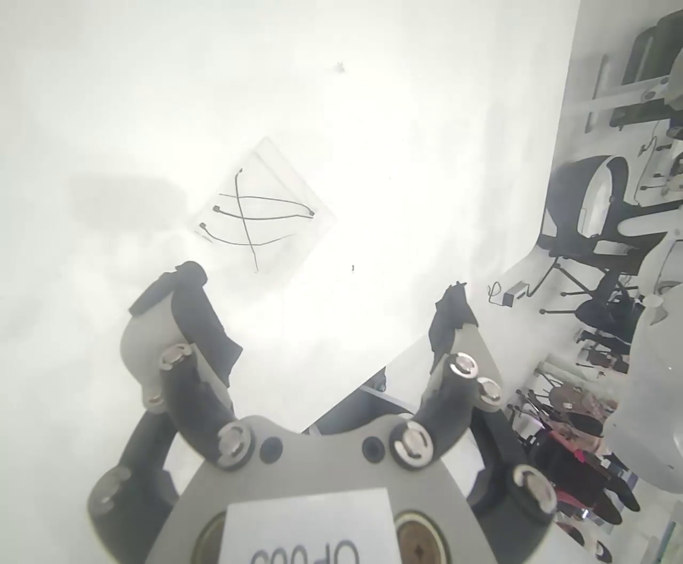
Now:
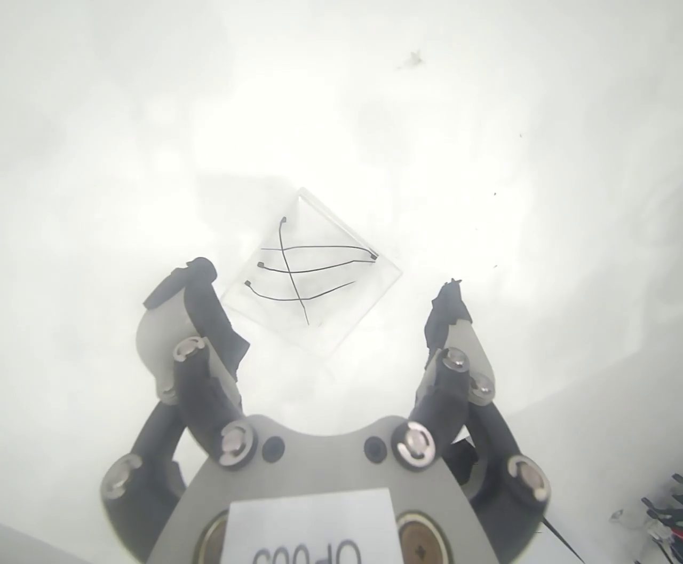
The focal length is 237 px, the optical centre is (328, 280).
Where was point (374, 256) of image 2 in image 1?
[313, 213]
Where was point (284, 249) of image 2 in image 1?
[239, 197]
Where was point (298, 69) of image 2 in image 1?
[257, 47]
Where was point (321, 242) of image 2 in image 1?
[271, 194]
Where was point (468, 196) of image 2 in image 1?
[374, 175]
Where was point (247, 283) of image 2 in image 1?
[203, 225]
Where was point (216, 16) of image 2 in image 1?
out of view
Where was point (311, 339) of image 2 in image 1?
[260, 283]
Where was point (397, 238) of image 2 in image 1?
[328, 200]
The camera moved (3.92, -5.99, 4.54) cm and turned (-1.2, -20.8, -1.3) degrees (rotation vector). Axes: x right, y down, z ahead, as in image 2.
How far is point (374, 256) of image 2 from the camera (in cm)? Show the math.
Same point in image 1: (313, 213)
Lens distortion: small
Corrected for the turn = (313, 213) rotated by (1.2, 20.8, 1.3) degrees = (403, 205)
Shift in y = 205 - 256 = -51 px
Pixels from centre = 205 - 280 = -75 px
Depth = (focal length * move down - pixels from centre * move ahead) / shift = (237 * (-5.99) - (-75) * 4.54) / (-51) = (-1419.63 - (-340.5)) / (-51) = -1079.13 / (-51) = 21.2 cm
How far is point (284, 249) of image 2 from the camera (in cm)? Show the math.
Same point in image 1: (239, 197)
Lens distortion: small
Corrected for the turn = (239, 197) rotated by (1.2, 20.8, 1.3) degrees = (330, 196)
Shift in y = 196 - 249 = -53 px
Pixels from centre = 196 - 280 = -84 px
Depth = (focal length * move down - pixels from centre * move ahead) / shift = (237 * (-5.99) - (-84) * 4.54) / (-53) = (-1419.63 - (-381.36)) / (-53) = -1038.27 / (-53) = 19.6 cm
